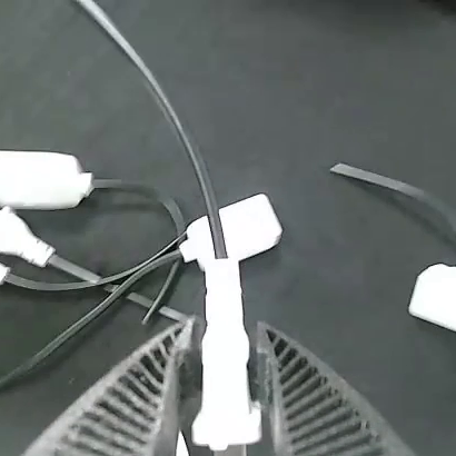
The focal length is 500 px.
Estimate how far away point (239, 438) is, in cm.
11.8
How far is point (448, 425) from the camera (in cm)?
29.0
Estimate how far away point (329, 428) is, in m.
0.093
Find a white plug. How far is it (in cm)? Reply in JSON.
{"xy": [8, 236], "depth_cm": 29.6}
